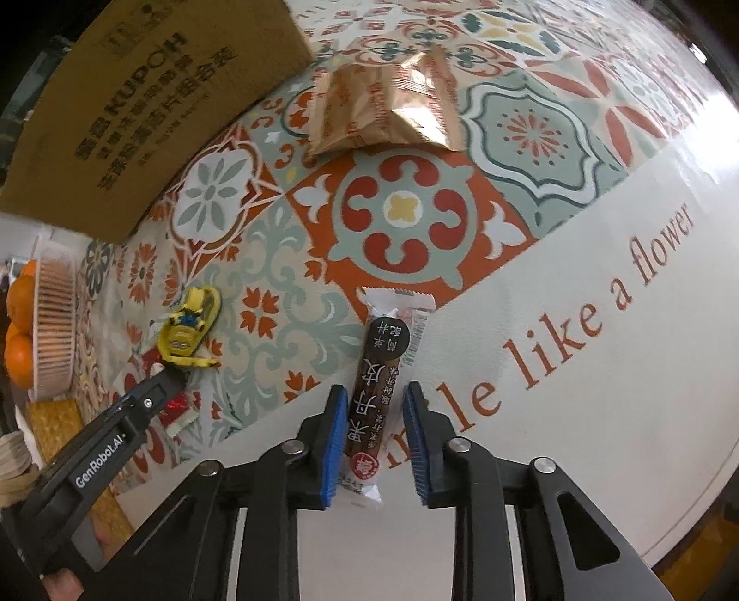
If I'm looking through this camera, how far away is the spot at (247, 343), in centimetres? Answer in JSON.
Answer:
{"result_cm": 14.7}
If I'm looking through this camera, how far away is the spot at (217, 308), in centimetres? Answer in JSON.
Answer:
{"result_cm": 14.8}
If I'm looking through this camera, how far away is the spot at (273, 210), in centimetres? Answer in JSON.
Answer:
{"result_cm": 14.7}
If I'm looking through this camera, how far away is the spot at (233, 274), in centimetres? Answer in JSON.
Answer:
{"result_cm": 15.1}
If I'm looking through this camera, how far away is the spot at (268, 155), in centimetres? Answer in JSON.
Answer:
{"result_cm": 15.1}
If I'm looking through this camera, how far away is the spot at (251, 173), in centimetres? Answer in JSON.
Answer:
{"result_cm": 15.3}
